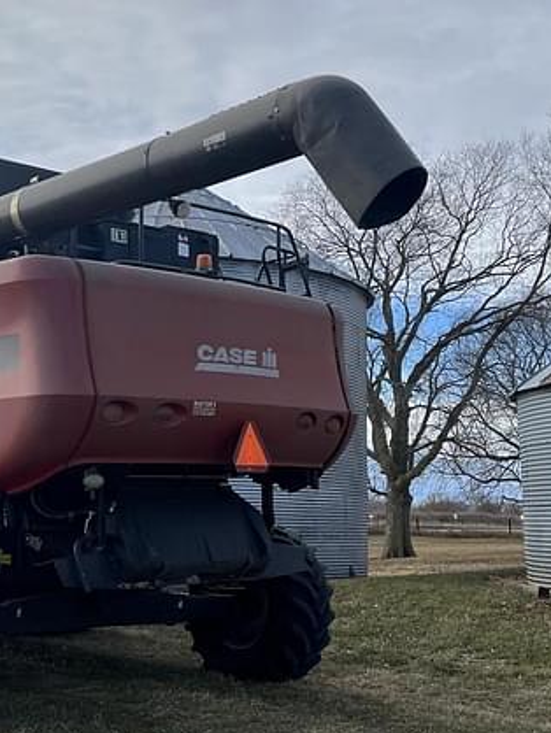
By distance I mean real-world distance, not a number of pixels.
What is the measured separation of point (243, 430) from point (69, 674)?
2718mm

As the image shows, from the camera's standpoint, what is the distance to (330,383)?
23.4ft

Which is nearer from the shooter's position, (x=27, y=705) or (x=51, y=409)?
(x=51, y=409)

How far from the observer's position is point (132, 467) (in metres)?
6.48

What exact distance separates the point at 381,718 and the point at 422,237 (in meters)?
24.6

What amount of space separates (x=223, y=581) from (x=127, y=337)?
1.76 meters

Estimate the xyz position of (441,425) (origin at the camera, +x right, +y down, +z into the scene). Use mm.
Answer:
(4449, 1584, 31804)

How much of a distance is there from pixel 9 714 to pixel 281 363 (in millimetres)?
2516

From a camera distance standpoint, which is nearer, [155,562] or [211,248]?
[155,562]

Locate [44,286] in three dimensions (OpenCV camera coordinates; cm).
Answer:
(-115, -40, 578)

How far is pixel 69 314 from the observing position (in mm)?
5802

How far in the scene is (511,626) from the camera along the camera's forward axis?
41.0 ft

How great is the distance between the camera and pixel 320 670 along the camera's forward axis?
29.3 ft

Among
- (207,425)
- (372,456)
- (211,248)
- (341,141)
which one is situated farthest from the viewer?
(372,456)

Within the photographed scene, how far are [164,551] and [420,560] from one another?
71.5 ft

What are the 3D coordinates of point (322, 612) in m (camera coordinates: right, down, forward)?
(0.30, 1.60, 7.64)

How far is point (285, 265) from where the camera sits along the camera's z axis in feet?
24.4

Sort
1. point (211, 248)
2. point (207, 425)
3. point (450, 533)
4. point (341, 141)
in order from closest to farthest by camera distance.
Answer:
1. point (341, 141)
2. point (207, 425)
3. point (211, 248)
4. point (450, 533)

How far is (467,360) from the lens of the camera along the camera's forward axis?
3264cm

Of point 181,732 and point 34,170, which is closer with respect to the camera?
point 181,732

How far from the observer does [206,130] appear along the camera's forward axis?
19.1 feet

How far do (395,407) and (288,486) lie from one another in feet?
76.1

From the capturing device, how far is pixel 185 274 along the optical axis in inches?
259
